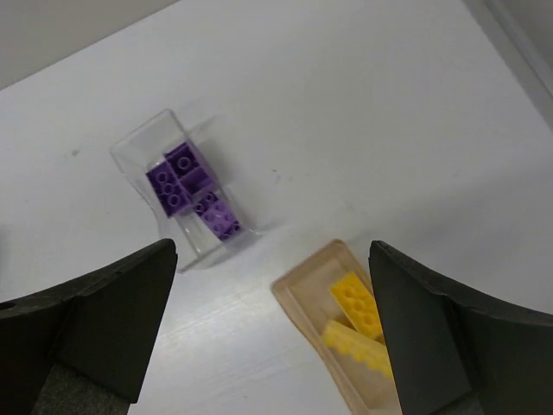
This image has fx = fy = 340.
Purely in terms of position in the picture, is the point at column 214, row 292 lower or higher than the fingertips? In the picture, the point at column 214, row 292 appears lower than the fingertips.
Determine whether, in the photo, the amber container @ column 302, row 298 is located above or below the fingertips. In the photo, the amber container @ column 302, row 298 is below the fingertips.
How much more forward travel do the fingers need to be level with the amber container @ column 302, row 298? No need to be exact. 8 cm or so.
